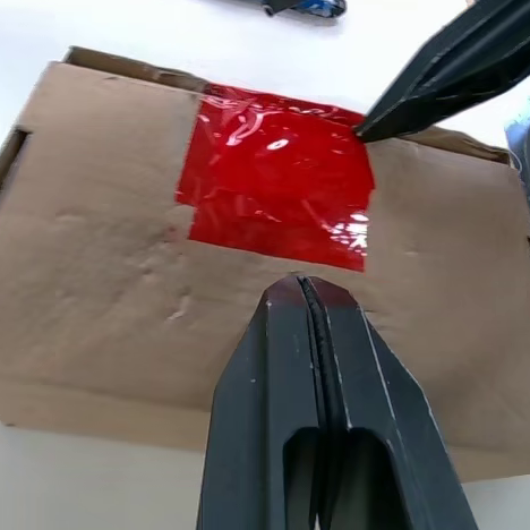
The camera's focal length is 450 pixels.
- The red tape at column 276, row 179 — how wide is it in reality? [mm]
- ~49 mm
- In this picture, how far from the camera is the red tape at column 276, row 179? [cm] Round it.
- ~12 cm
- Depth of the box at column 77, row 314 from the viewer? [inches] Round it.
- ~4 in
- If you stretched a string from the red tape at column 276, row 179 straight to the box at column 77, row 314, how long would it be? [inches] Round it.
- ~2 in
